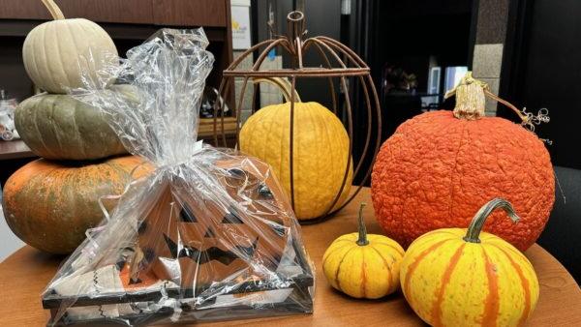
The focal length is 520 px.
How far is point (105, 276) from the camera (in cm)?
64.1
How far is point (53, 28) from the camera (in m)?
0.765
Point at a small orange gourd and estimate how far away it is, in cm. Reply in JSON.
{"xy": [363, 263], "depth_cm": 65.5}
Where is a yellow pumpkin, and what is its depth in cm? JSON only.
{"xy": [307, 153], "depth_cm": 86.0}
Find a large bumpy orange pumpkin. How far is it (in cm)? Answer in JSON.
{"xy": [461, 173], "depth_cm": 70.3}
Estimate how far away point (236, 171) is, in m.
0.710
